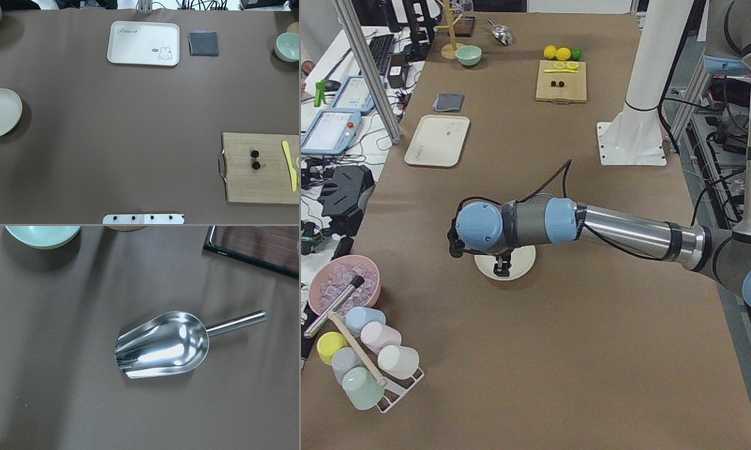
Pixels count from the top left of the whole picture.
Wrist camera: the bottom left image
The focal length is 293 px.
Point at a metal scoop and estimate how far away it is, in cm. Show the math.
Position in the image: (161, 346)
Opposite edges: (188, 313), (194, 369)
Apparent span = √((194 − 188)² + (369 − 313)²) = 56 px
Physical span ≈ 8.9 cm
Distance from the camera = focal length × physical span ÷ apparent span = 293 × 8.9 ÷ 56 = 46.6 cm
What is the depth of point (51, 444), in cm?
47.3
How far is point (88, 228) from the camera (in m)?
0.51
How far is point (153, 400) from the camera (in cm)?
48.4
